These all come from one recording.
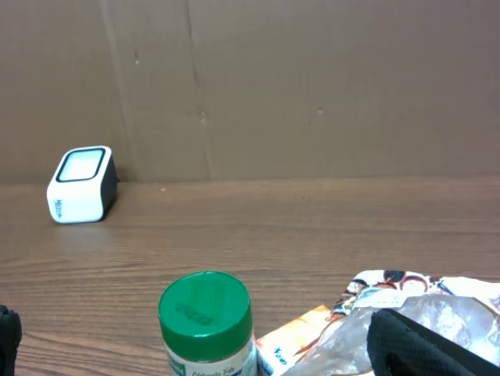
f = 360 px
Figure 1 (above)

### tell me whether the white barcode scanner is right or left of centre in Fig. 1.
left

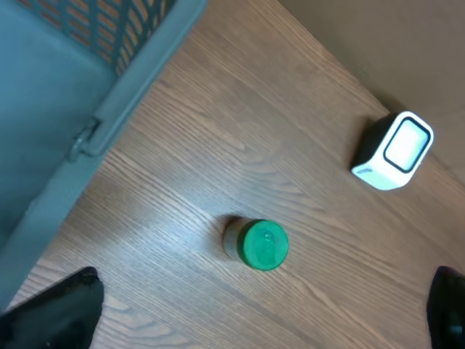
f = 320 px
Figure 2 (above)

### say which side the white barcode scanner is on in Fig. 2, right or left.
right

